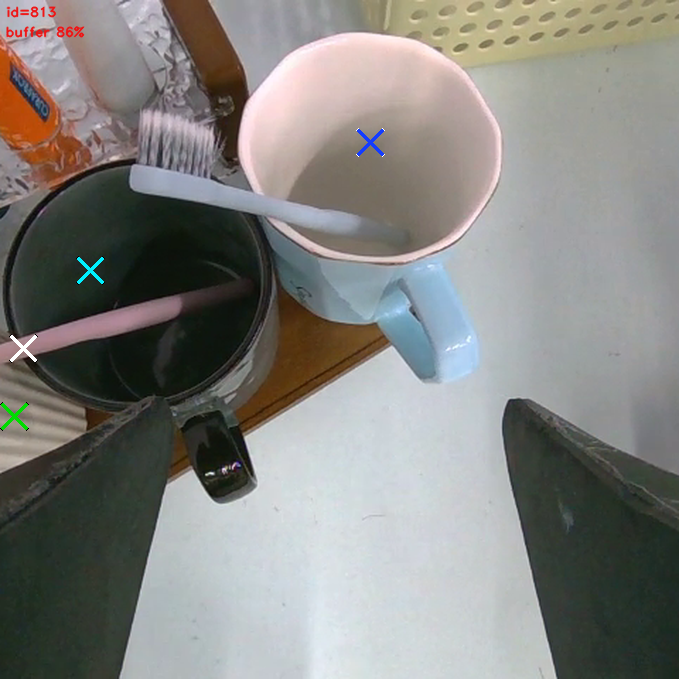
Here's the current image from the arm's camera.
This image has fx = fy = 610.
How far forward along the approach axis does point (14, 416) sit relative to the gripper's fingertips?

0.03 metres.

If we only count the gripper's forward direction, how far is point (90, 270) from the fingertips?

0.10 metres.

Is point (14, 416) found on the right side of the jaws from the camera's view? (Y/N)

N.

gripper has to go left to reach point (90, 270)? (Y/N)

Y.

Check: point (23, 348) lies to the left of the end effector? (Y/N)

Y.

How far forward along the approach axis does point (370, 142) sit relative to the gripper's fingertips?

0.13 metres.

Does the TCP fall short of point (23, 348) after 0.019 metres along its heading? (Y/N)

Y.

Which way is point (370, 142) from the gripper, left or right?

Right.

